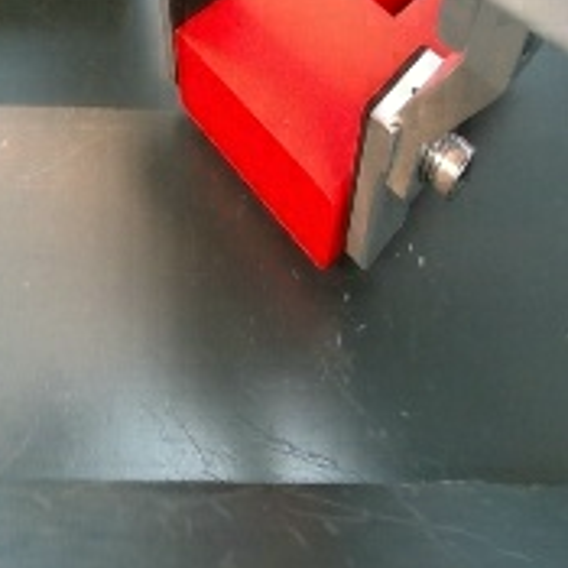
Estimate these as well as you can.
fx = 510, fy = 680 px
* **measured depth of the spot at pixel (196, 400):** 5.3 inches
* **d(the spot at pixel (196, 400), the spot at pixel (92, 147)):** 2.8 inches
* **the spot at pixel (361, 485) or the spot at pixel (563, 144) nearer camera:** the spot at pixel (361, 485)
